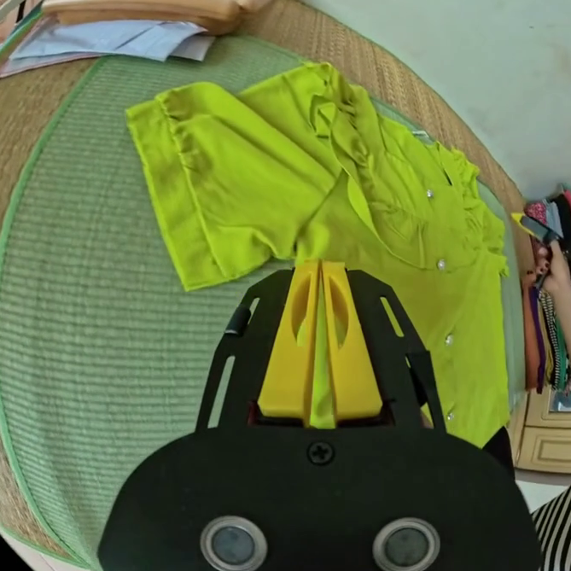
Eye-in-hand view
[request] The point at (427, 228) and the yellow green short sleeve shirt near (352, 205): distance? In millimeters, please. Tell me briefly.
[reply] The point at (427, 228) and the yellow green short sleeve shirt near (352, 205) are 165 mm apart.
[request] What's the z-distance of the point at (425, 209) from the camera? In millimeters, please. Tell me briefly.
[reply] The point at (425, 209) has a depth from the camera of 338 mm.
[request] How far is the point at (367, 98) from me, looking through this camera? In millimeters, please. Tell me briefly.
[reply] The estimated depth of the point at (367, 98) from the camera is 306 mm.
